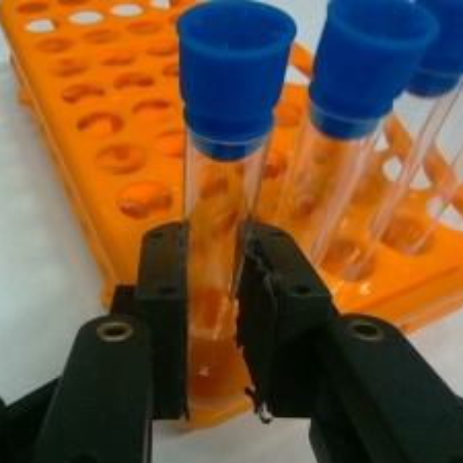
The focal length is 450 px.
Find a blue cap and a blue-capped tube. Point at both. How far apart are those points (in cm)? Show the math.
Blue cap: at (235, 33), depth ~ 6.1 cm
Blue-capped tube: at (336, 128), depth ~ 7.6 cm
Offset in the image plane ~ 2.1 cm
Depth offset = 7.6 - 6.1 = 1.5 cm
Straight-line distance = sqrt(offset in the image plane**2 + depth offset**2) = sqrt(2.1**2 + 1.5**2) = 2.6 cm
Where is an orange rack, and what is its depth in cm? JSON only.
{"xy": [93, 56], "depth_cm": 20.4}
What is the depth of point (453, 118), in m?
0.107
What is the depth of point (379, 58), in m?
0.061
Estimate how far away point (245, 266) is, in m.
0.088
